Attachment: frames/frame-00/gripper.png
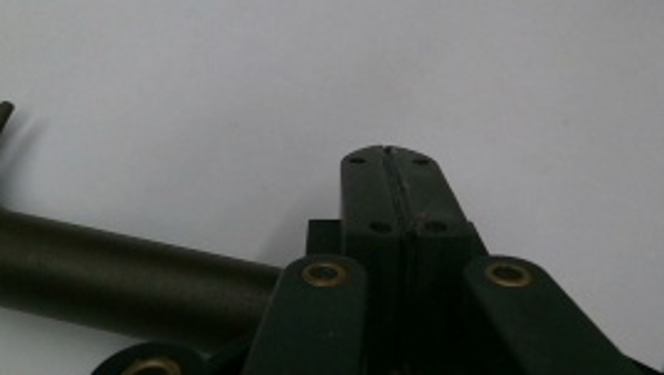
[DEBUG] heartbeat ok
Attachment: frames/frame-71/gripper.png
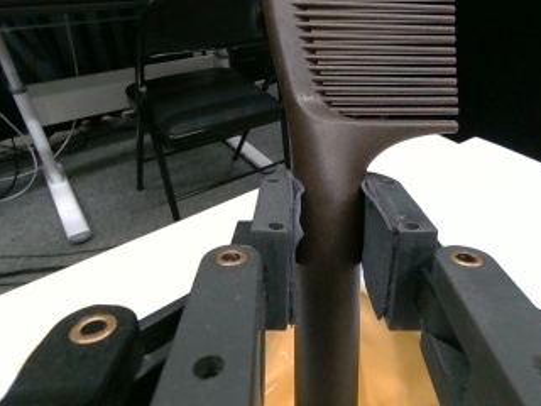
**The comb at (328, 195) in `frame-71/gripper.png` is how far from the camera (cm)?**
9.8 centimeters

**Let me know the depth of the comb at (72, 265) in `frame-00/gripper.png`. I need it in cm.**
10.0 centimeters

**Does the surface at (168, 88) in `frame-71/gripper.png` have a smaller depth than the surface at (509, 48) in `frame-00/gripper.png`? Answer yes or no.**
no

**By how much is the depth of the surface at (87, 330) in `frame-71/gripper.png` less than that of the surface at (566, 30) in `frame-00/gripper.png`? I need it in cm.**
9.4 centimeters

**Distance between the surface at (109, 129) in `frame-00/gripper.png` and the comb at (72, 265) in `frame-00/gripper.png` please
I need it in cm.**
4.3 centimeters

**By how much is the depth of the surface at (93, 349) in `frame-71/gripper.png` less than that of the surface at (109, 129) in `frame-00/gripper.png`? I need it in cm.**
7.4 centimeters

